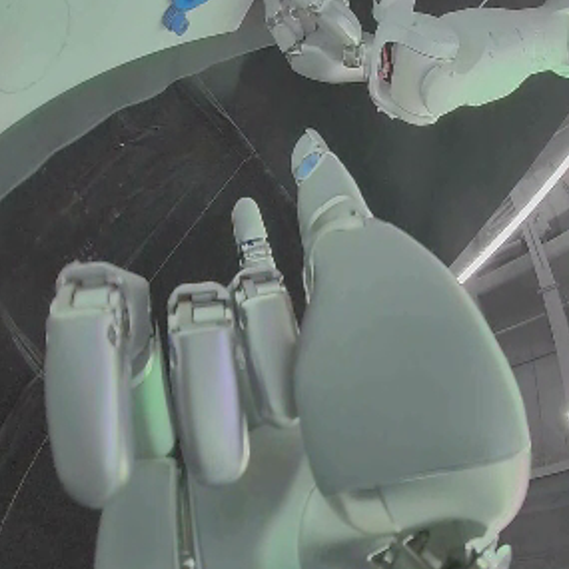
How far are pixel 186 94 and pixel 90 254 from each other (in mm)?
617

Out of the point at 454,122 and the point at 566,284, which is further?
the point at 566,284

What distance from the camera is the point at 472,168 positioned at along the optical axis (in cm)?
103.6

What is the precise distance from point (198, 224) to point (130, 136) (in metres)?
0.33

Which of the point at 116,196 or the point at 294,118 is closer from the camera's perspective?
the point at 116,196

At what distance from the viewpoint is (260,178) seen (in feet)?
3.44

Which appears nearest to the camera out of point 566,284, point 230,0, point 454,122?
point 230,0

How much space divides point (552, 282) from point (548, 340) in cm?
51.8

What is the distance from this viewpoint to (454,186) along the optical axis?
109.1cm

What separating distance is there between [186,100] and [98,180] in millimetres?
435

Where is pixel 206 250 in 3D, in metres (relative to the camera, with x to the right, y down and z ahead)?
(-0.246, -0.082, 0.835)

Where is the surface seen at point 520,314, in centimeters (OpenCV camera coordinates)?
(242.8, 31.2, 212.1)

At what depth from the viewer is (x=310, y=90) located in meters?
0.97

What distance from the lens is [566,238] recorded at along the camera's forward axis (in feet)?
6.22

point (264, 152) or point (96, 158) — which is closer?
point (96, 158)

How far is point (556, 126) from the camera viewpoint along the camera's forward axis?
818 mm

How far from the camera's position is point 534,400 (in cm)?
183.0

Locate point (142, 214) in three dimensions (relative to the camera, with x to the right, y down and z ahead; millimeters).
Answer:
(-426, -157, 744)

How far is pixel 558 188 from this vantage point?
198.4 cm

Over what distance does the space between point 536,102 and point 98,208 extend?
6.013 ft

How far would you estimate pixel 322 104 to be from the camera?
998 mm

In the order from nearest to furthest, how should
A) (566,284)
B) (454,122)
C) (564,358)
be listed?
1. (454,122)
2. (564,358)
3. (566,284)

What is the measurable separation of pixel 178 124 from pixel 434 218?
1.19 meters
